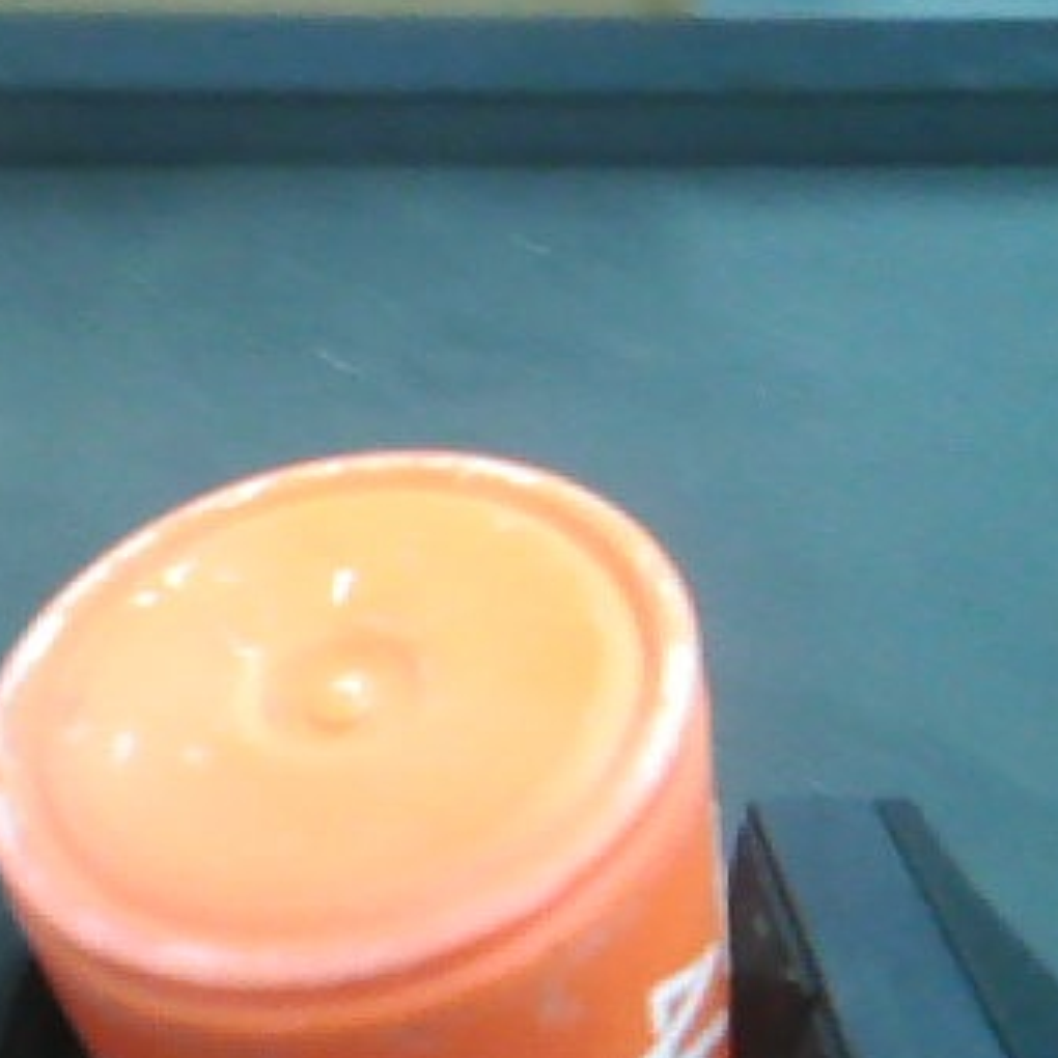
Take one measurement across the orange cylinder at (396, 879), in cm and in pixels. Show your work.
Actual size ≈ 4.6 cm
Edge pixels: (17, 913), (718, 852)
Size in pixels = sqrt((718 - 17)^2 + (913 - 852)^2) = 704 px
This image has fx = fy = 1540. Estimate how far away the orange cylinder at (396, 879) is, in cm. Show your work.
Depth = focal length * actual size / size in pixels = 1540 * 4.6 / 704 = 10.1 cm
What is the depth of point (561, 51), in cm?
72.9
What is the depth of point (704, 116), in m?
0.76
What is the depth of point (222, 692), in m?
0.11
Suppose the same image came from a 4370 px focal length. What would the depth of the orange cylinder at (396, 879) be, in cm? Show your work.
Depth = focal length * actual size / size in pixels = 4370 * 4.6 / 704 = 28.6 cm
